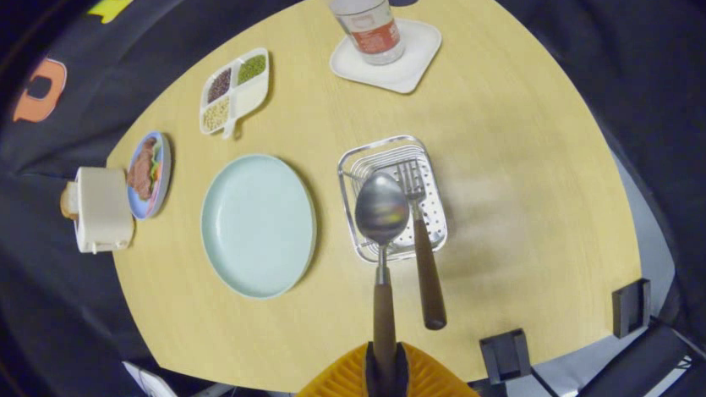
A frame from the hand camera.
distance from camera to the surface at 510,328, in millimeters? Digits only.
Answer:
229
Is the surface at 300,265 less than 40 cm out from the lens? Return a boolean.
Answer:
true
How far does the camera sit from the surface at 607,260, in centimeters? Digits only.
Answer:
19.6
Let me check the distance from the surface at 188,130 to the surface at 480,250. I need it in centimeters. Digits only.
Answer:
56.0
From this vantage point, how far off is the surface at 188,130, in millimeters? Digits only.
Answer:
460
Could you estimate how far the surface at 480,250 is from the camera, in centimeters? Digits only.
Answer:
25.6
